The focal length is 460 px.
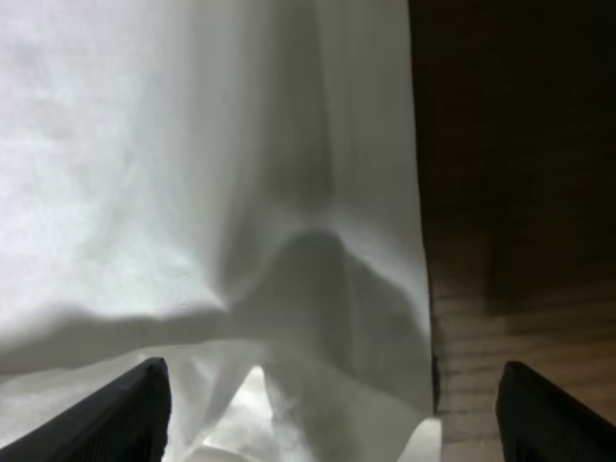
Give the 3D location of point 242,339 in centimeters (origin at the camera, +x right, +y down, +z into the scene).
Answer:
(-1.7, 2.8, 12.0)

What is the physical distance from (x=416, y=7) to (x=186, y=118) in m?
0.056

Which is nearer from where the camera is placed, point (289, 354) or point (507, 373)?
point (507, 373)

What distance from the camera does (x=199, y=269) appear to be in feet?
0.391

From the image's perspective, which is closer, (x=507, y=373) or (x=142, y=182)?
(x=507, y=373)

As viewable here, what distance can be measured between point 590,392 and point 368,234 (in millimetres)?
68

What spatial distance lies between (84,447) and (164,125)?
70mm

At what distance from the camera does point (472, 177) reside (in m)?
0.099

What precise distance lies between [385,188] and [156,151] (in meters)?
0.056

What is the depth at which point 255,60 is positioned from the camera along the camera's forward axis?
3.95 inches

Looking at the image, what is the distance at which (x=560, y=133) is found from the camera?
9.2cm

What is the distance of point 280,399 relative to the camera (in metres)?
0.115

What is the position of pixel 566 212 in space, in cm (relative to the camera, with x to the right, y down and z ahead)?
(5.7, -0.4, 9.7)

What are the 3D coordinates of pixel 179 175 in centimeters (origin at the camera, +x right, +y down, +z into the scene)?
(-3.1, -1.3, 11.2)

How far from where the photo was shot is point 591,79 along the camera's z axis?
8.8cm

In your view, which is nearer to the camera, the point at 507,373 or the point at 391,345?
the point at 507,373

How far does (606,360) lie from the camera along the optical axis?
10.5 centimetres

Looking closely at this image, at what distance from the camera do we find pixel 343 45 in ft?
0.315

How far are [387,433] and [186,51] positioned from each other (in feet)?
0.348

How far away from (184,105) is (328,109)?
0.034 m

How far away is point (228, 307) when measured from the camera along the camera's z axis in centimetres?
12.1
